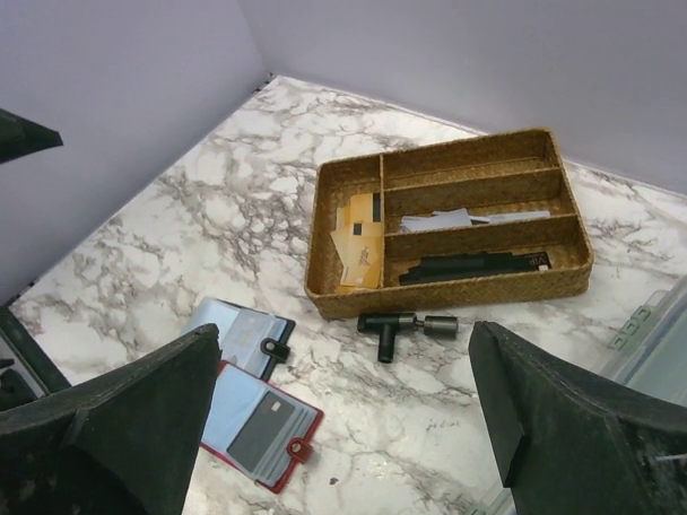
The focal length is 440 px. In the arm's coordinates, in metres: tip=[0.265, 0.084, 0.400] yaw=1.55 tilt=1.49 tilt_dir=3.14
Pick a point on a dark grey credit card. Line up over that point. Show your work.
Dark grey credit card: pixel (269, 417)
Where the gripper would land: (435, 504)
Gap right in the picture ≈ -0.187 m
Gap up in the picture ≈ 0.098 m
Picture right, in the arm's axes = (cos(yaw), sin(yaw)) = (cos(1.55), sin(1.55)) = (0.021, 1.000)
Picture up, in the arm's axes = (-sin(yaw), cos(yaw)) = (-1.000, 0.021)
Move = gap right × picture right + gap up × picture up = -0.187 × (0.021, 1.000) + 0.098 × (-1.000, 0.021) = (-0.102, -0.185) m
Target = tip + move = (0.265, 0.084) + (-0.102, -0.185) = (0.163, -0.101) m
Length of the move = √((-0.102)² + (-0.185)²) = 0.211 m
Already lined up (within 0.02 m)? 0.211 ≥ 0.02, so no
